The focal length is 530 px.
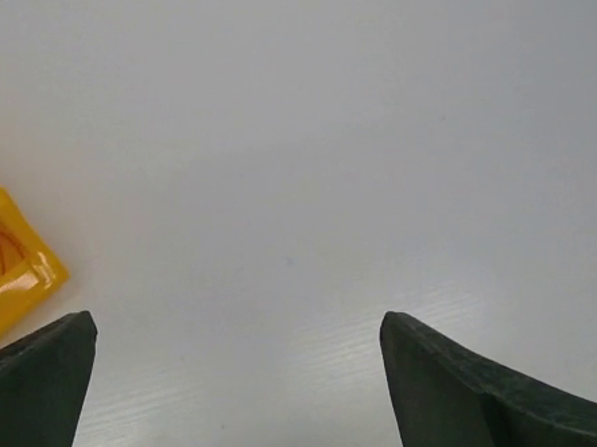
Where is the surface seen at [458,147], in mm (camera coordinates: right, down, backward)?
(131, -62, -450)

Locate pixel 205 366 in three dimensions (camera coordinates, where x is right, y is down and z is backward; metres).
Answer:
(-0.062, 0.096, -0.342)

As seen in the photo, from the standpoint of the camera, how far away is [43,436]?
10.8cm

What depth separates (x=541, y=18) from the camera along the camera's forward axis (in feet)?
1.73

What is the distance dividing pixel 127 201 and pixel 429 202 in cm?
23.1

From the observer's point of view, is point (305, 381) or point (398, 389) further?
point (305, 381)

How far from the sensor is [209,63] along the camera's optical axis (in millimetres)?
441

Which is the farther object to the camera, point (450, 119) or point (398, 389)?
point (450, 119)

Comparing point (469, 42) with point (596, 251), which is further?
point (469, 42)

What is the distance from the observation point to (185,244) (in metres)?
0.37

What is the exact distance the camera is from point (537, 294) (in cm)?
40.8

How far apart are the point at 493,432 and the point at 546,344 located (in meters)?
0.35

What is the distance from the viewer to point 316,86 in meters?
0.45

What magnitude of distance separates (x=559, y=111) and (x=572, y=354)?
216 millimetres

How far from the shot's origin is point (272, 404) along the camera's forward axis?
34.0 cm

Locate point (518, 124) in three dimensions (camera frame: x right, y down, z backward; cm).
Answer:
(18.6, -8.4, -47.1)

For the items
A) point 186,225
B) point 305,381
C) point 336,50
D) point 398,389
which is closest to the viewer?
point 398,389

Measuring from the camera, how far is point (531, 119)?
0.48m

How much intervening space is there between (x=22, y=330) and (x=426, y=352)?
0.30 m

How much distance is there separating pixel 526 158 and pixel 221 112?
255 mm

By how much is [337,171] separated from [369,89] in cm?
8.7

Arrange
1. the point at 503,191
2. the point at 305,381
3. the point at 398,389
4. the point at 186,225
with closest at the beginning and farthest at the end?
the point at 398,389 → the point at 305,381 → the point at 186,225 → the point at 503,191

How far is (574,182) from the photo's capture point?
0.46 metres
